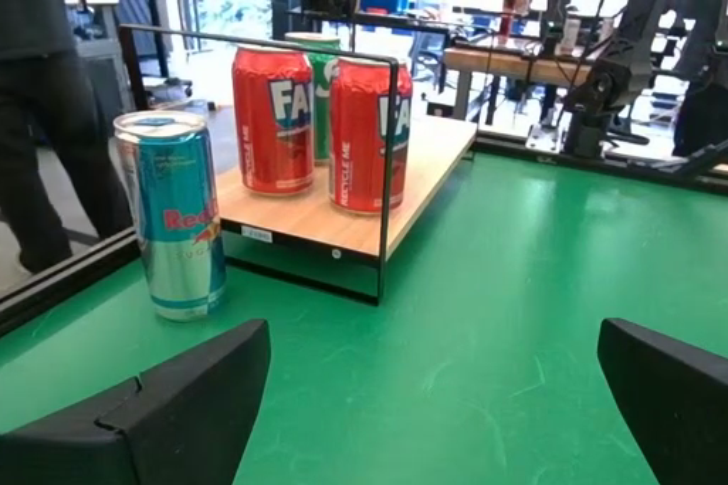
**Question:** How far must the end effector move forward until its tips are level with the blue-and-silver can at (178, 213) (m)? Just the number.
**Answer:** 0.183

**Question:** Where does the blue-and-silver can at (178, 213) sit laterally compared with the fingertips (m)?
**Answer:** 0.146 to the left

